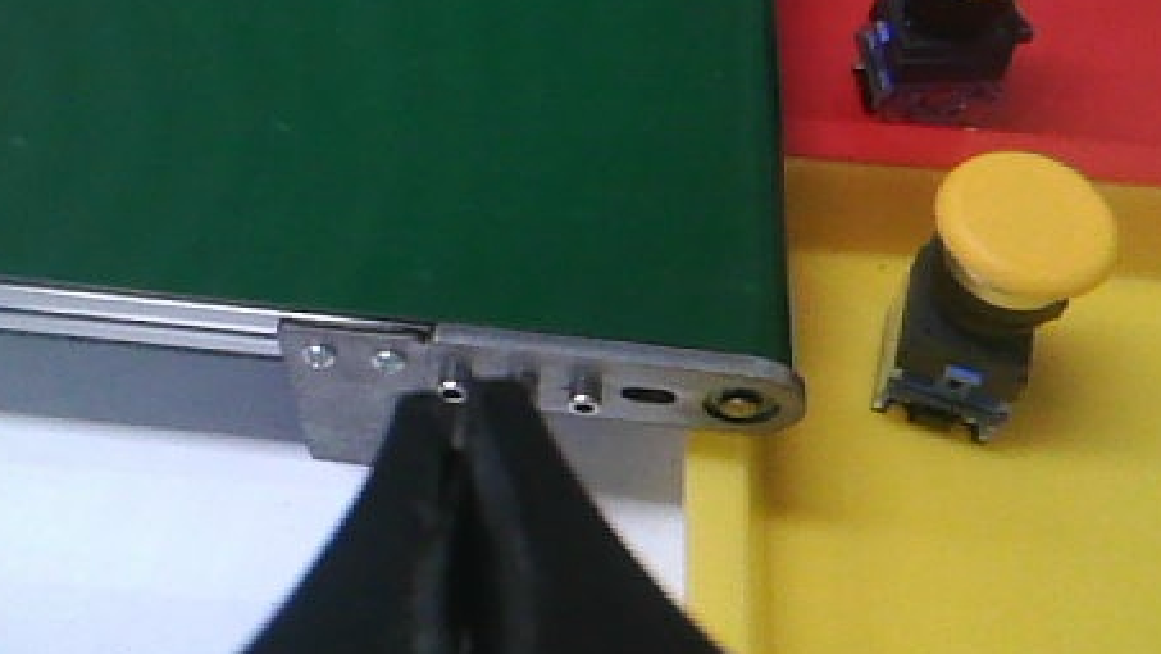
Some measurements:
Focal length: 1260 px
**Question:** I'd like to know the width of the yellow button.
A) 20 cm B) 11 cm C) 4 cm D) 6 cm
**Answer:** C

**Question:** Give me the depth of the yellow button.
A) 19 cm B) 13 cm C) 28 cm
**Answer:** C

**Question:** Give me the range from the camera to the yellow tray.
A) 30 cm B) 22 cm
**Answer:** A

